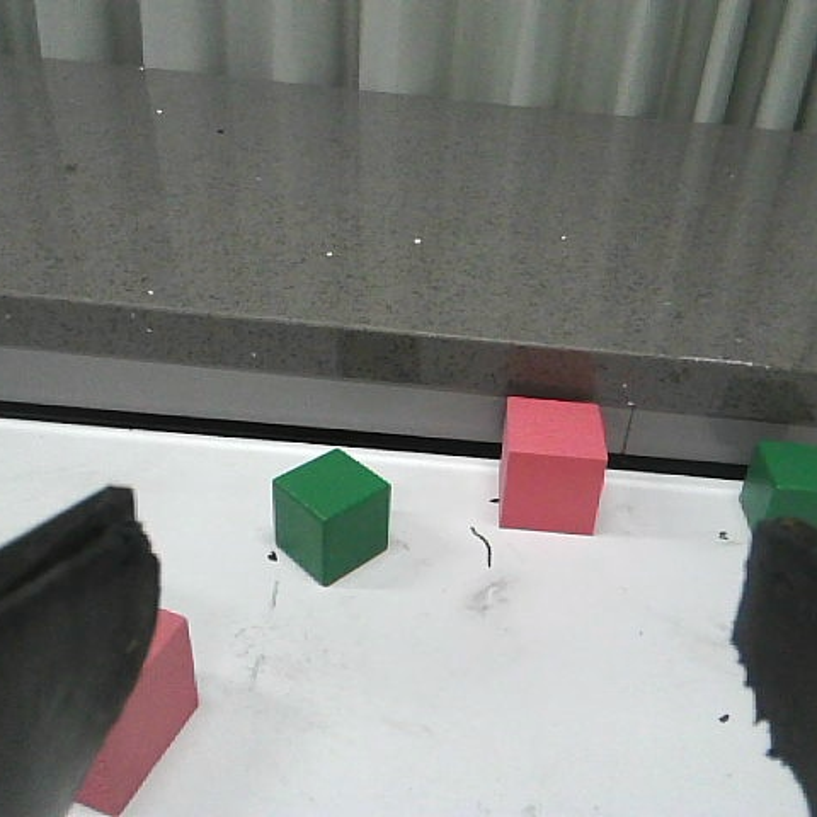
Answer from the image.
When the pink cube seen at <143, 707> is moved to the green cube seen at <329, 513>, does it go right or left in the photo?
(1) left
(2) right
2
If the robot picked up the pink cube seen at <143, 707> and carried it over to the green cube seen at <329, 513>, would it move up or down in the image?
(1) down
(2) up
2
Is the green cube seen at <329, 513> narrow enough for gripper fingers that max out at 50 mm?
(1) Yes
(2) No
2
